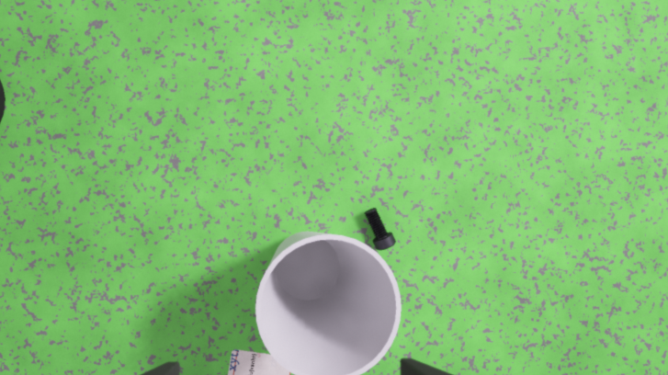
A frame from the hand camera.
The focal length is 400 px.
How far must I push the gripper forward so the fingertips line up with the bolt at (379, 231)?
I'd say 210 mm.

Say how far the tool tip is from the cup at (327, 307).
It's 202 mm.

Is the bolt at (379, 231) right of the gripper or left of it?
The bolt at (379, 231)? right.

